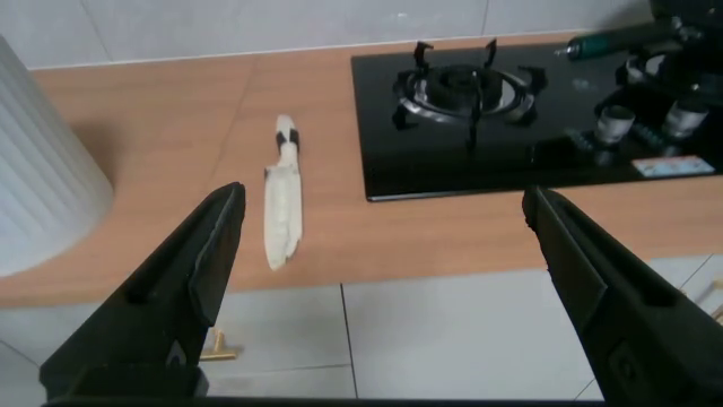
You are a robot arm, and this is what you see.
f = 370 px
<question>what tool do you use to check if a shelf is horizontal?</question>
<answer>a spirit level</answer>
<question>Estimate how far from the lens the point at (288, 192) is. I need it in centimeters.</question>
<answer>43.9</answer>
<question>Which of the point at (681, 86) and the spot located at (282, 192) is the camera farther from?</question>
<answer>point at (681, 86)</answer>
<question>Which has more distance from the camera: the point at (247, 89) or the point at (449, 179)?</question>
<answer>point at (247, 89)</answer>
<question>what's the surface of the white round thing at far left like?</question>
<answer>It has fine vertical ridges running down its side.</answer>
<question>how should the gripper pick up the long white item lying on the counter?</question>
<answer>Close the fingers across its narrow width and lift gently, since it's lying flat.</answer>
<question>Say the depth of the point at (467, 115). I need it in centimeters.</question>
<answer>56.7</answer>
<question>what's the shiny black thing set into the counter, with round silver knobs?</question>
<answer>a gas stove</answer>
